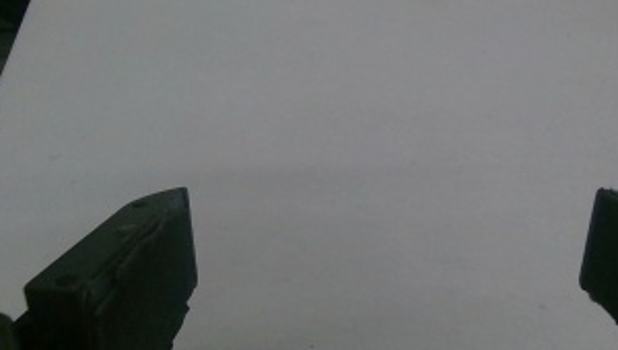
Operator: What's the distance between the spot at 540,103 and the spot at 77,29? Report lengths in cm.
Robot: 22.7 cm
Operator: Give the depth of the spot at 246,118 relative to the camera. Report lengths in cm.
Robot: 19.8 cm
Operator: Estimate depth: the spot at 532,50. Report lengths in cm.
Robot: 24.4 cm
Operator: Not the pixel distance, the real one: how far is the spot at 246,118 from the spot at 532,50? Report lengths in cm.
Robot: 16.4 cm
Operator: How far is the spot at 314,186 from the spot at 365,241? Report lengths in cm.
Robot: 3.1 cm
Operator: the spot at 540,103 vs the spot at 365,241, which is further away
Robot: The spot at 540,103
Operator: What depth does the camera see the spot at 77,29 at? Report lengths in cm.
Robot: 22.7 cm
